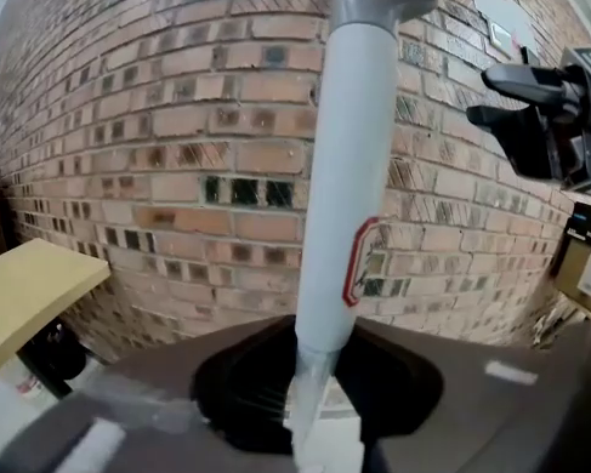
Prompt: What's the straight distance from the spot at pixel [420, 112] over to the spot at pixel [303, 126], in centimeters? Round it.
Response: 21 cm

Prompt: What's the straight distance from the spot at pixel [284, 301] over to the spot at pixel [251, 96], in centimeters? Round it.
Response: 40 cm

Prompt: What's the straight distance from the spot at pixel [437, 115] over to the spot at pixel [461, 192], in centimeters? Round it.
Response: 16 cm

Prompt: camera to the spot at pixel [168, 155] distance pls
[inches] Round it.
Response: 11 in

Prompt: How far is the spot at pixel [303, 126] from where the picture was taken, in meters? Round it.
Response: 0.26 m

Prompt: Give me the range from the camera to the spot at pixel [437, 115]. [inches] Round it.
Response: 9 in

